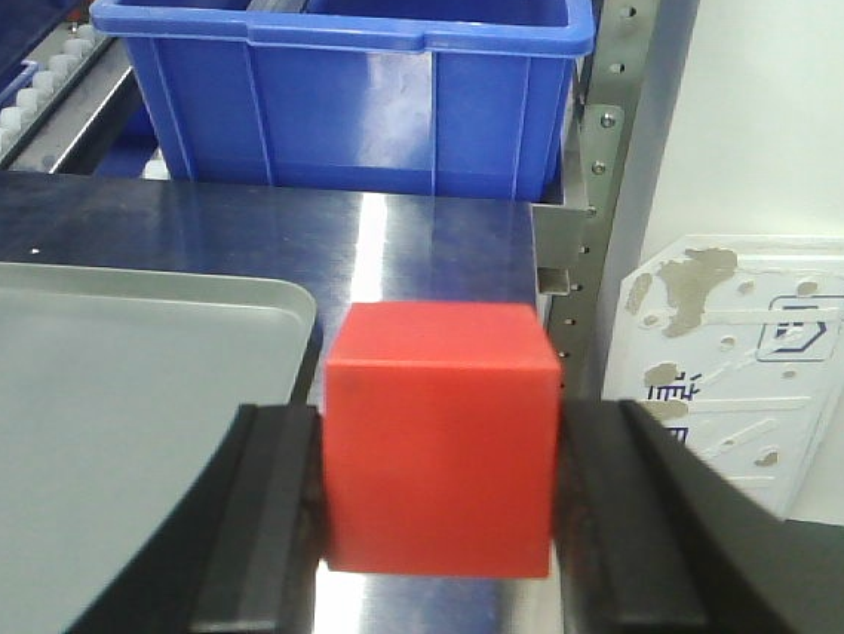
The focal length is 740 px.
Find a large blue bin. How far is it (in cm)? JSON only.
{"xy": [417, 80], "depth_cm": 52.3}
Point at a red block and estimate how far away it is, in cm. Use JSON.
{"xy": [441, 400], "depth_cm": 10.2}
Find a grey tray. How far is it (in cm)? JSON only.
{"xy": [107, 377], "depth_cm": 39.8}
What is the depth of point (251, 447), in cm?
10.0
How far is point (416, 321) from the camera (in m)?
0.122
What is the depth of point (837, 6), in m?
0.684
